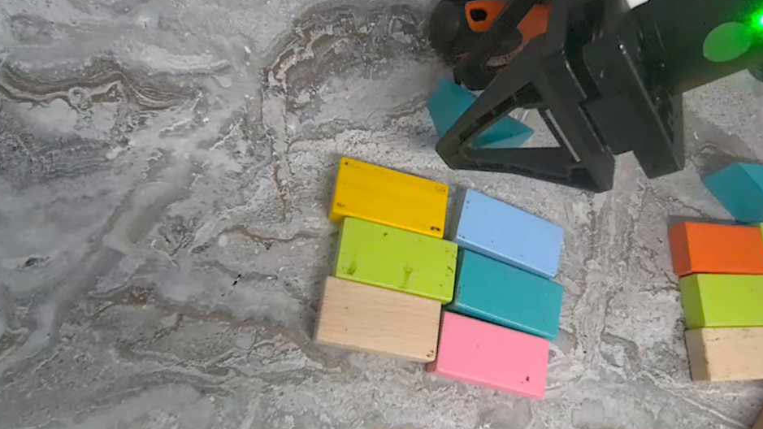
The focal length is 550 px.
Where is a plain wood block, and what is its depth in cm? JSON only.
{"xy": [379, 322], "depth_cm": 26.4}
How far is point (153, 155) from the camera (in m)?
0.27
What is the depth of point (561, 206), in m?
0.33
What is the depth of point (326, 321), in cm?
25.6
